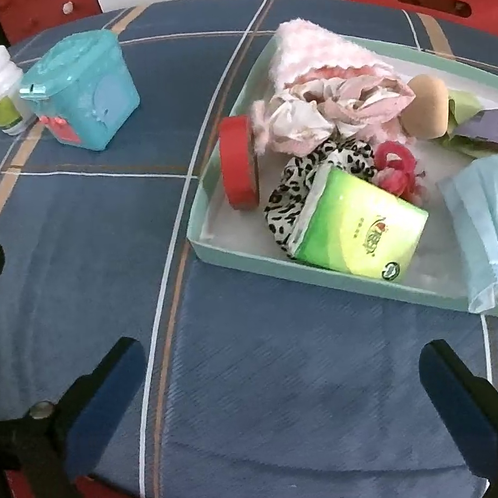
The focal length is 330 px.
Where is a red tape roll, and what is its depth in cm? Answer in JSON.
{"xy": [239, 163], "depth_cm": 17.2}
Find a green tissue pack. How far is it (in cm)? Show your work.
Location: (352, 226)
Edge pixels: (340, 271), (376, 186)
Apparent span = √((376 - 340)² + (271 - 186)²) = 92 px
True span ≈ 4.5 cm
Depth = focal length × true span / apparent span = 330 × 4.5 / 92 = 16.1 cm
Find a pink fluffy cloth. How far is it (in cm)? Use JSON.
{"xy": [355, 93], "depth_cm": 18.7}
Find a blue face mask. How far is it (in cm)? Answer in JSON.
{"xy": [496, 200], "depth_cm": 15.8}
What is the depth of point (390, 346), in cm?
17.4
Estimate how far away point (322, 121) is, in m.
0.19
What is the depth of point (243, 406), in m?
0.16
